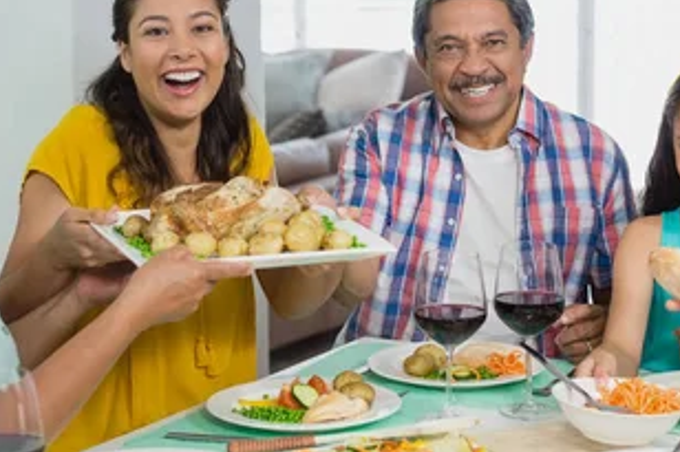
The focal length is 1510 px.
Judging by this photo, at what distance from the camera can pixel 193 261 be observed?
6.66ft

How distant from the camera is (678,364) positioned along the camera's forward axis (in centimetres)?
265

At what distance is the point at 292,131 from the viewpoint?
7285 millimetres

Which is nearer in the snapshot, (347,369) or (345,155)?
(347,369)

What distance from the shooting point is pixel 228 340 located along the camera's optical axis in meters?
2.58

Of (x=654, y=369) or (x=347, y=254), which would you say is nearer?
(x=347, y=254)

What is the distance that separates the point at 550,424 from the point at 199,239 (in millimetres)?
551

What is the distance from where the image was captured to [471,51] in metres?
2.94

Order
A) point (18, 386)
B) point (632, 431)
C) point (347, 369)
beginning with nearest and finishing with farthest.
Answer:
1. point (18, 386)
2. point (632, 431)
3. point (347, 369)

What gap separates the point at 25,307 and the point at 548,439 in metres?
0.94

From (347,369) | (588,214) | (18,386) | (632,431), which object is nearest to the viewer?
(18,386)

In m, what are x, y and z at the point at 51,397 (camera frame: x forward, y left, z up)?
(1.88, 0.35, -0.21)

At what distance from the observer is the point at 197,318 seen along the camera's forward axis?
2.55 metres

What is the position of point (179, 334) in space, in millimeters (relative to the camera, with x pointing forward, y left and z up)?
(2540, 267, -180)

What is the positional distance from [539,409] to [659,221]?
63 cm

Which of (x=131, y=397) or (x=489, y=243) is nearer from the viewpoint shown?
(x=131, y=397)

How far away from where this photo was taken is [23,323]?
96.2 inches

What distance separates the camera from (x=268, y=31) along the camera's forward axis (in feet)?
32.5

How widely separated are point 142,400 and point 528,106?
1.02 meters

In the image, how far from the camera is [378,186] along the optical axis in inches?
121

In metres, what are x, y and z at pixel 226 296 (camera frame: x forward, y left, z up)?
(2.58, 0.19, -0.12)

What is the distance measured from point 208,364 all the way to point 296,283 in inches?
8.0

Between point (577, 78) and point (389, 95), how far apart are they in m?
1.27
